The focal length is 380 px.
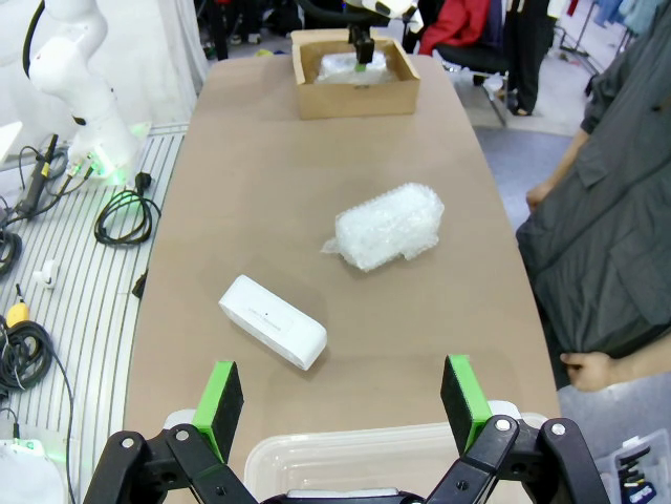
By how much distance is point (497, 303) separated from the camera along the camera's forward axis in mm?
533

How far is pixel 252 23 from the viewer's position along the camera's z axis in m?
2.51

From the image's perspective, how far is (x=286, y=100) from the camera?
30.74 inches

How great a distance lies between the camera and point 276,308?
447 millimetres

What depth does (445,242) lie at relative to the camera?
1.935 ft

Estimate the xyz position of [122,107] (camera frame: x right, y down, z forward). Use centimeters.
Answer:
(-120.9, -86.3, 180.7)

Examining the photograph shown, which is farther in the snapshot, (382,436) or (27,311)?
(27,311)

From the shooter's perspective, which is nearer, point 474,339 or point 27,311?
point 474,339

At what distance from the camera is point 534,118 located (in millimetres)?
2314

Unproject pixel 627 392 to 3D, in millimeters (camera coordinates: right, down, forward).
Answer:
(1318, 594, 1298)

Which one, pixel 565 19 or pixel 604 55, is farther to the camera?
pixel 565 19

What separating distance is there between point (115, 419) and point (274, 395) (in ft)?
1.09

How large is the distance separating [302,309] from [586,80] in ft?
12.03

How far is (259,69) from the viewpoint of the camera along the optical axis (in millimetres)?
855

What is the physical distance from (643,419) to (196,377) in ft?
6.04

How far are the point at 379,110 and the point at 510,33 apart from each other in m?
1.84

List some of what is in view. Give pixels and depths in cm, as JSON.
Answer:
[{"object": "unwrapped clock", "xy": [274, 322], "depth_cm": 43.8}, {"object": "wrapped clock", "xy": [387, 225], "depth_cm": 50.4}]

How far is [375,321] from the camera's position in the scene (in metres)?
0.52
